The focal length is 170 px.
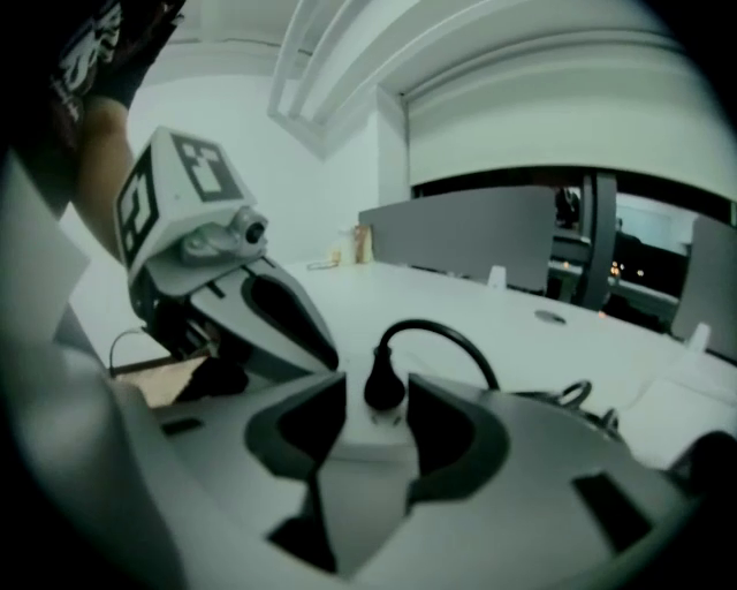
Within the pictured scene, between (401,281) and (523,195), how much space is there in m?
0.387

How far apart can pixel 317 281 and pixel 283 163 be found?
4.309 ft

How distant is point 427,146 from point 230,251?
105.6cm

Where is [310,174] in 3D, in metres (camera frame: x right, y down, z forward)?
(-0.548, -1.017, 1.286)

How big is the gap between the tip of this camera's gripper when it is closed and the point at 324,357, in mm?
38

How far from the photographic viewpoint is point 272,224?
1215mm

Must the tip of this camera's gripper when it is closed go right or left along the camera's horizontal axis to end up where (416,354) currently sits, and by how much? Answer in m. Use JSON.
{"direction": "right", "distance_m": 0.058}

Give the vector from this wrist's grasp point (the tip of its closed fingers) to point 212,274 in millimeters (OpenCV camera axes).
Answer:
(-95, -64, -20)

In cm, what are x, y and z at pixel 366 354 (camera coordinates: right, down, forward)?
(-0.8, 7.6, 20.2)

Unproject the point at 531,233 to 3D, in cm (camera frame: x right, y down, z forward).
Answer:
(36.4, -13.5, 30.6)

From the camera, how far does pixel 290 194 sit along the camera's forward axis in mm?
1239

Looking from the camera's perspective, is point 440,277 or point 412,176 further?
point 412,176

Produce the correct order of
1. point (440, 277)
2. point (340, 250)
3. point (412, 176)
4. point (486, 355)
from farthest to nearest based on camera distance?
point (412, 176) > point (340, 250) > point (440, 277) > point (486, 355)

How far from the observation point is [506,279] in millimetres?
382

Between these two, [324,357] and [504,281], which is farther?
[504,281]

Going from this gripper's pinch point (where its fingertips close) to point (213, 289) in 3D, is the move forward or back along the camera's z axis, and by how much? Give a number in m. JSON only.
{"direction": "back", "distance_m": 0.023}

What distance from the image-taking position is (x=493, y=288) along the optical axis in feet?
1.330

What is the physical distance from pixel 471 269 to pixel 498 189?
22.5cm

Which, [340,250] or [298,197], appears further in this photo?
[298,197]

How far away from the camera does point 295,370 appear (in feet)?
0.319

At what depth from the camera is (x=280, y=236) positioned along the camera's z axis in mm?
1275

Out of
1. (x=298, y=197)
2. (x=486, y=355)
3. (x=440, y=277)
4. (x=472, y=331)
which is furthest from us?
(x=298, y=197)

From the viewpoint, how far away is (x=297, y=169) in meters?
1.218

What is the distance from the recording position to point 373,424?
4.47 inches

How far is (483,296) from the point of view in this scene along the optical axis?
0.360 metres

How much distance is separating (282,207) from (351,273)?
1090 millimetres

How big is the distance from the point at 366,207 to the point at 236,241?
3.099ft
